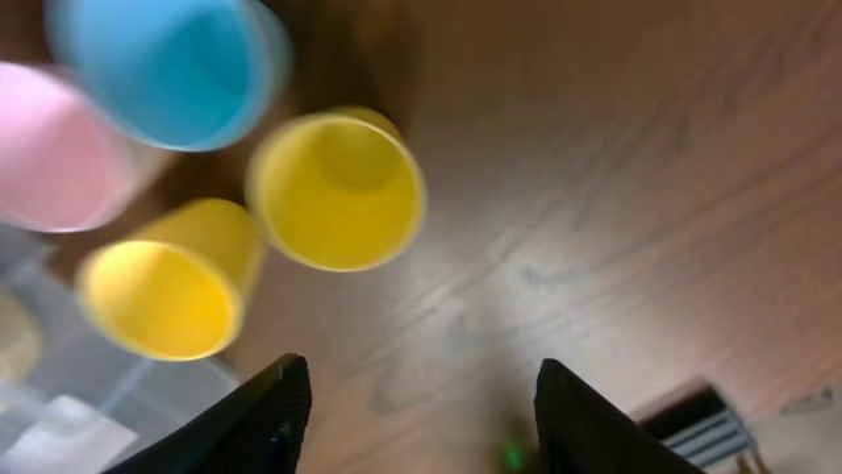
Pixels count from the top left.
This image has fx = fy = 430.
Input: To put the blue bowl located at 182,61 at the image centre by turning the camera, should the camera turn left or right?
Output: left
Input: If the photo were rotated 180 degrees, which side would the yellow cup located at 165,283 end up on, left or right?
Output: right
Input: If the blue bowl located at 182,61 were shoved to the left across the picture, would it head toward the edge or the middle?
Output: the edge
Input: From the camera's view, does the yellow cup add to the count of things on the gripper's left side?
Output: yes
